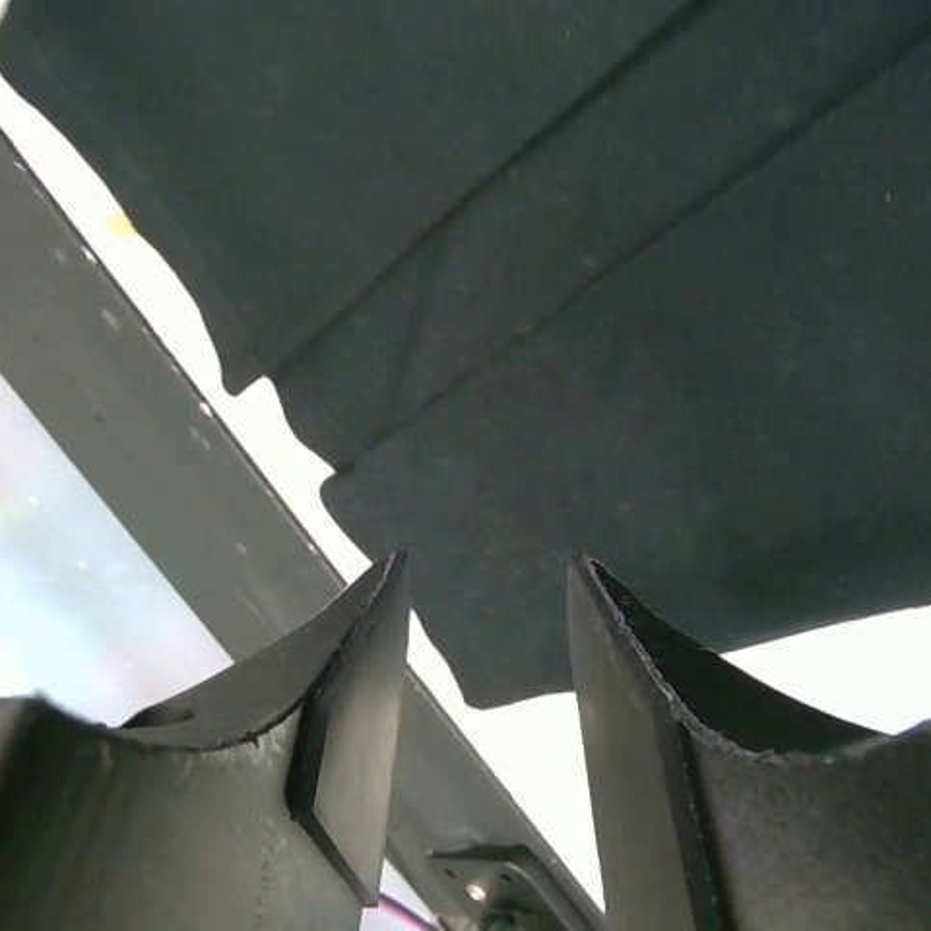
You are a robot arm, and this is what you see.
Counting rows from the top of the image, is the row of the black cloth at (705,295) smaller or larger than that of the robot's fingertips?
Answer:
Smaller.
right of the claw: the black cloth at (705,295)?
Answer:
Yes.
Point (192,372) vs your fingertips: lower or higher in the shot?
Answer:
Higher.
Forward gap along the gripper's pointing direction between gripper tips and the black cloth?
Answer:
5.3 cm.
